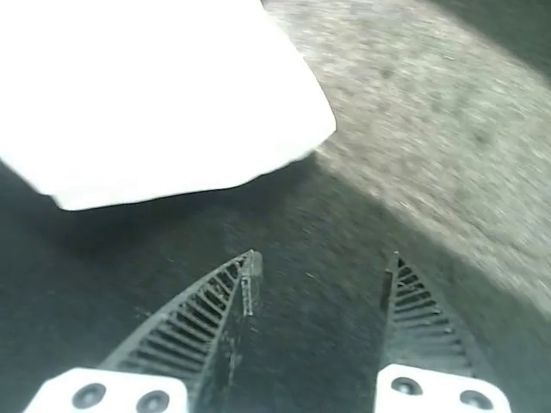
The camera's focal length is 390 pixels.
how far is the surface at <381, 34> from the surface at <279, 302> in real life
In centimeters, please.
~14.0 centimeters
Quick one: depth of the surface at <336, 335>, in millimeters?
About 184 millimeters.
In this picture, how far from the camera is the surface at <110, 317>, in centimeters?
It's roughly 18.7 centimeters from the lens.
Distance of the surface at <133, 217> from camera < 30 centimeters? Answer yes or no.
yes
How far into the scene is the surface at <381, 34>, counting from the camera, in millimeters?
About 192 millimeters.
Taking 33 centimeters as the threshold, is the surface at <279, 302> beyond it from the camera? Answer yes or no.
no
